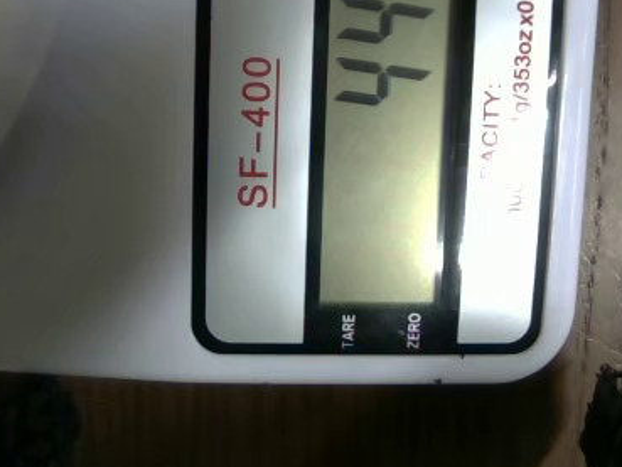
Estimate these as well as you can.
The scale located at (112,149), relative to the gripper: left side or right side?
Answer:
left
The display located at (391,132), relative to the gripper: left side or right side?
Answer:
right
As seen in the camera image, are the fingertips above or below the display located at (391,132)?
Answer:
below
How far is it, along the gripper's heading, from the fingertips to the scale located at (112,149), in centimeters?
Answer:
roughly 1.1 cm
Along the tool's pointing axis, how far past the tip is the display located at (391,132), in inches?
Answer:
roughly 0.5 in
